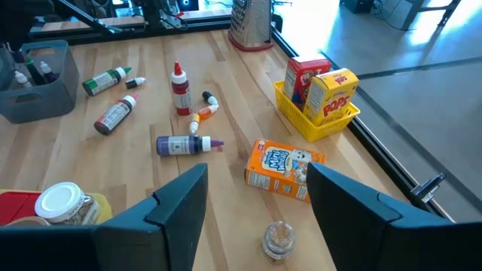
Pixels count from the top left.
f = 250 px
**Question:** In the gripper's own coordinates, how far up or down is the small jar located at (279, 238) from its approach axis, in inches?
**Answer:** 6.8 inches down

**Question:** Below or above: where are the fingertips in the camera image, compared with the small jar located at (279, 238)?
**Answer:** above

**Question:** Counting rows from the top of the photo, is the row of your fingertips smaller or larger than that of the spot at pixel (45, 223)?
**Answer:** smaller

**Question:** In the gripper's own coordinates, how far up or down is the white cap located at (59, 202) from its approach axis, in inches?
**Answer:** 4.4 inches down

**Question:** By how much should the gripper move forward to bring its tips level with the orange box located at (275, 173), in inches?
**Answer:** 9.6 inches

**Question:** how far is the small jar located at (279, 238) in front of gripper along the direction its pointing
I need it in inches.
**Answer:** 5.6 inches

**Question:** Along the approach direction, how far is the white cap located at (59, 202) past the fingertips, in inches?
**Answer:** 5.1 inches

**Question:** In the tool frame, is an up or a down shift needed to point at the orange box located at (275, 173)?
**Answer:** down

